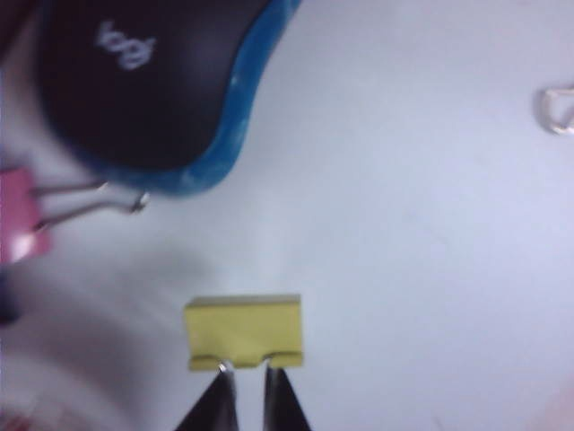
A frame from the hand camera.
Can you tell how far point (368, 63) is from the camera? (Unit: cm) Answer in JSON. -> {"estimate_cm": 11.8}
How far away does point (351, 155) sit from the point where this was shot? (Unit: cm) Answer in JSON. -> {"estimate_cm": 12.1}
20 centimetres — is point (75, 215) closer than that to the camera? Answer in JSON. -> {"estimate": true}
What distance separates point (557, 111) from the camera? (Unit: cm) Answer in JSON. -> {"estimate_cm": 12.2}
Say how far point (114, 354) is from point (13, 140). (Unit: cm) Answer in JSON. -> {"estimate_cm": 7.1}
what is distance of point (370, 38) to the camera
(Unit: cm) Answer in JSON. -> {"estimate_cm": 11.8}
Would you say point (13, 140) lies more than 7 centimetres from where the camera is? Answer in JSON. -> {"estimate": true}
